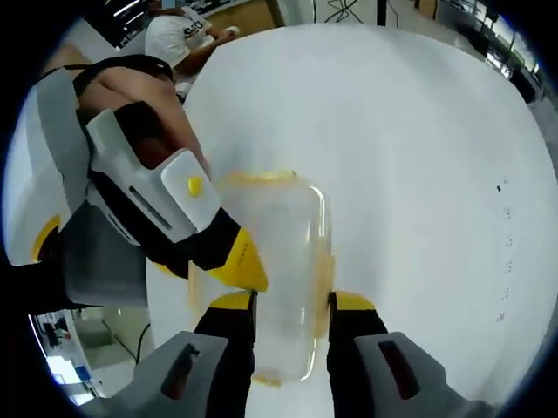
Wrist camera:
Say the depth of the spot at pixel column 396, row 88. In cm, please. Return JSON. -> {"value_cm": 20.8}
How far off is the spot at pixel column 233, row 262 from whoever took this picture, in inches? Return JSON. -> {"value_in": 3.6}
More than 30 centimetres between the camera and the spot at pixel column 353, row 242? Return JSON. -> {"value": false}
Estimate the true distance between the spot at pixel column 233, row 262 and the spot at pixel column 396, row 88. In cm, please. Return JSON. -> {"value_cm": 32.7}
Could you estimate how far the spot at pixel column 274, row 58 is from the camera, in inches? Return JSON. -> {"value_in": 11.1}
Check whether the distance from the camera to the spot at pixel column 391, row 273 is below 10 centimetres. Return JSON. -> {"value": false}
